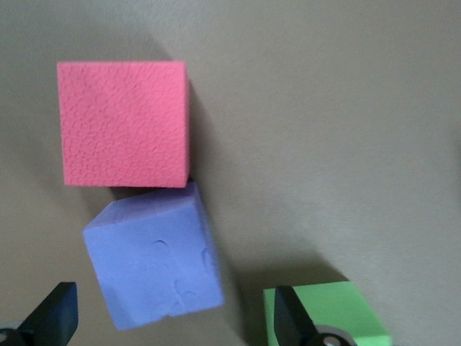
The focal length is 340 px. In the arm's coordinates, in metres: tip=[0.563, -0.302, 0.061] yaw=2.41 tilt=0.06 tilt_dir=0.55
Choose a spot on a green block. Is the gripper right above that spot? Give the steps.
Green block: at (334, 304)
Where the gripper would land: (176, 301)
Offset right in the picture ≈ 0.095 m
Offset up in the picture ≈ -0.028 m
Picture right, in the arm's axes = (cos(yaw), sin(yaw)) = (cos(2.41), sin(2.41)) = (-0.744, 0.668)
Picture up, in the arm's axes = (-sin(yaw), cos(yaw)) = (-0.668, -0.744)
Move = offset right * picture right + offset up * picture up = 0.095 * (-0.744, 0.668) + (-0.028) * (-0.668, -0.744) = (-0.052, 0.084) m
Target = tip + move = (0.563, -0.302) + (-0.052, 0.084) = (0.511, -0.218) m
Distance to move = sqrt((-0.052)^2 + 0.084^2) = 0.099 m
Lined up (within 0.02 m)? 0.099 >= 0.02, so no
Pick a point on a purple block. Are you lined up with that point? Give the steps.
Purple block: at (152, 251)
Where the gripper would land: (176, 301)
Offset right in the picture ≈ -0.011 m
Offset up in the picture ≈ 0.026 m
Picture right, in the arm's axes = (cos(yaw), sin(yaw)) = (cos(2.41), sin(2.41)) = (-0.744, 0.668)
Picture up, in the arm's axes = (-sin(yaw), cos(yaw)) = (-0.668, -0.744)
Move = offset right * picture right + offset up * picture up = -0.011 * (-0.744, 0.668) + 0.026 * (-0.668, -0.744) = (-0.009, -0.027) m
Target = tip + move = (0.563, -0.302) + (-0.009, -0.027) = (0.554, -0.329) m
Distance to move = sqrt((-0.009)^2 + (-0.027)^2) = 0.028 m
Lined up (within 0.02 m)? 0.028 >= 0.02, so no
